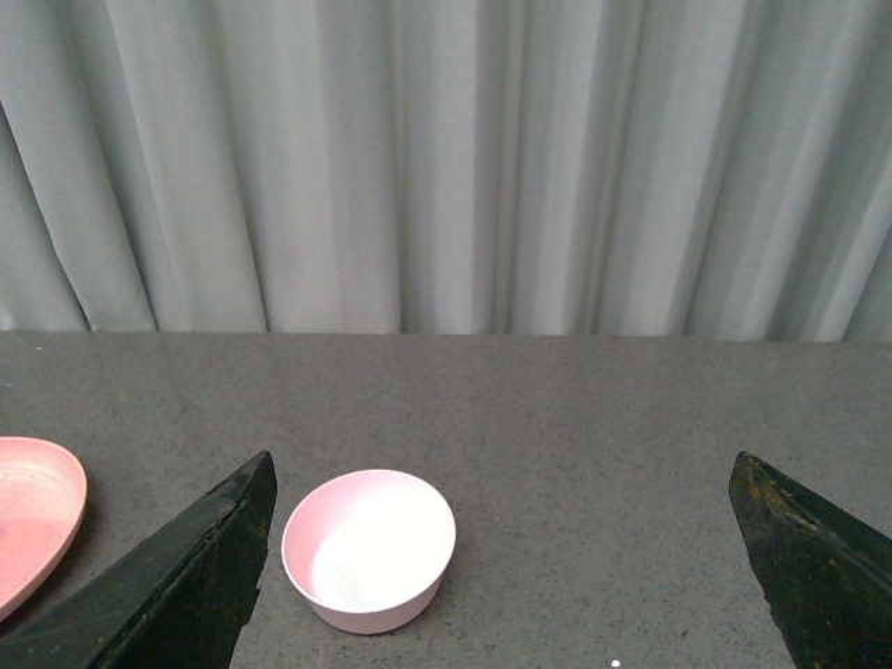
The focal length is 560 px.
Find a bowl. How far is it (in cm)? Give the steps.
Position in the image: (370, 548)
Edges: (309, 600), (438, 492)
Span in the image = √((438 − 309)² + (600 − 492)²) = 168 px
True span ≈ 11.9 cm
Depth = focal length × true span / span in the image = 560 × 11.9 / 168 = 39.7 cm
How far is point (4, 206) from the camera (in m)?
0.628
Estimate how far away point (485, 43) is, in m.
0.564
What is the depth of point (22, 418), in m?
0.578
